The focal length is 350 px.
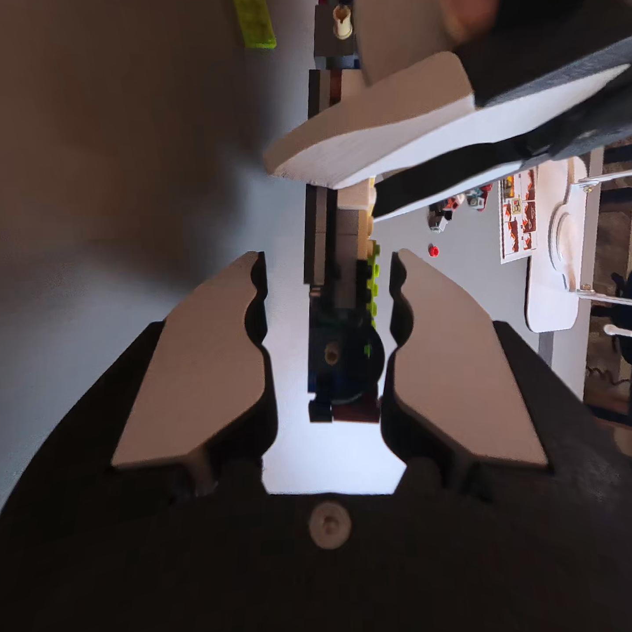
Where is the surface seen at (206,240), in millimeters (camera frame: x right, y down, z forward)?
(-50, -36, 161)

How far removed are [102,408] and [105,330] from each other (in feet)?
0.266

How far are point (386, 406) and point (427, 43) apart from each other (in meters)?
0.091

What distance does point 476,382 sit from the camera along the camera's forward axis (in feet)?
0.249

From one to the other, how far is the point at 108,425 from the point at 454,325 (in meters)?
0.079

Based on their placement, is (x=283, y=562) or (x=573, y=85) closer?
(x=283, y=562)

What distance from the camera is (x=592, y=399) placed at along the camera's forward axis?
1.684 metres

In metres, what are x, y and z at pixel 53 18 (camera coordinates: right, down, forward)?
(-0.092, -0.105, 0.117)

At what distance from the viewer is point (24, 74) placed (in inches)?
4.55

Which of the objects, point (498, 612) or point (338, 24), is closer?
point (498, 612)

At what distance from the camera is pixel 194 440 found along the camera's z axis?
0.224 feet

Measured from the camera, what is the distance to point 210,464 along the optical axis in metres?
0.069

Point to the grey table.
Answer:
(69, 311)

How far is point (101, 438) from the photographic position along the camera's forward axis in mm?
69

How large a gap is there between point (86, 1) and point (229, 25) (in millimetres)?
57

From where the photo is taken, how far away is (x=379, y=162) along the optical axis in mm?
89

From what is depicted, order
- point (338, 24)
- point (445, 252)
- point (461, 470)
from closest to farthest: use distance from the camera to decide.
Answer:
point (461, 470)
point (338, 24)
point (445, 252)

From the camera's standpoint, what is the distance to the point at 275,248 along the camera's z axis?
0.184 metres
